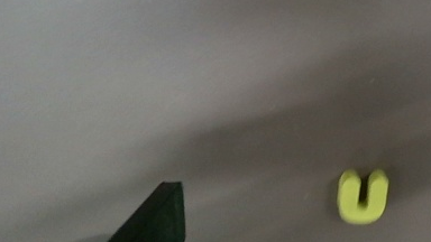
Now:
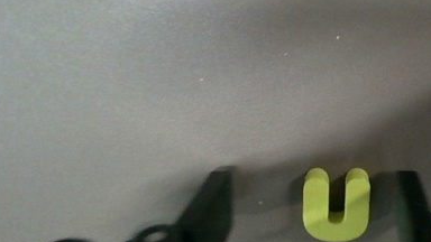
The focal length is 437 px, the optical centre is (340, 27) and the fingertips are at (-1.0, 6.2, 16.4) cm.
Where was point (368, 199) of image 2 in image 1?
[386, 193]
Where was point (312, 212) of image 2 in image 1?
[346, 202]
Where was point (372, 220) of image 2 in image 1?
[386, 208]
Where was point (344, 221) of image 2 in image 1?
[367, 209]
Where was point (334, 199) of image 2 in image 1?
[361, 192]
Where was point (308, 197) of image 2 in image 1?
[343, 191]
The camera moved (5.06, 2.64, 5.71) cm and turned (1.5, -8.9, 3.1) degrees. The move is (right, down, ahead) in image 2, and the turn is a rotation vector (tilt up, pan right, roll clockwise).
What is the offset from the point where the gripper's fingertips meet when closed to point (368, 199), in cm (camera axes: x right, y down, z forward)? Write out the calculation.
In image 1: (386, 193)
Lens distortion: small
With the camera's turn undone = (386, 193) rotated by (-1.5, 8.9, -3.1) degrees = (467, 207)
Parallax in x = 467 - 368 = 99 px
Pixels from centre = 467 - 340 = 127 px
Depth = (focal length × move right - pixels from centre × move ahead) / parallax = (437 × 5.06 - 127 × 5.71) / 99 = (2211.22 - 725.17) / 99 = 1486.05 / 99 = 15.0 cm
Right of the camera = (x - centre x) × depth / focal length = (368 - 340) × 15.0 / 437 = 1.0 cm
Down from the camera = (y - centre y) × depth / focal length = (199 - 27) × 15.0 / 437 = 5.9 cm
Offset = (right, down, depth) - fingertips = (1.0, 5.9, 15.0) - (-1.0, 6.2, 16.4) = (2.0, -0.3, -1.4) cm
Between the fingers? maybe
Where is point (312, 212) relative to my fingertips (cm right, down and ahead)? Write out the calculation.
In image 1: (346, 202)
Lens distortion: small
With the camera's turn undone = (346, 202) rotated by (-1.5, 8.9, -3.1) degrees = (425, 216)
Parallax in x = 425 - 312 = 113 px
Pixels from centre = 425 - 340 = 85 px
Depth = (focal length × move right - pixels from centre × move ahead) / parallax = (437 × 5.06 - 85 × 5.71) / 113 = (2211.22 - 485.35) / 113 = 1725.87 / 113 = 15.3 cm
Right of the camera = (x - centre x) × depth / focal length = (312 - 340) × 15.3 / 437 = -1.0 cm
Down from the camera = (y - centre y) × depth / focal length = (212 - 27) × 15.3 / 437 = 6.5 cm
Offset = (right, down, depth) - fingertips = (-1.0, 6.5, 15.3) - (-1.0, 6.2, 16.4) = (0.0, 0.3, -1.1) cm
Between the fingers? yes
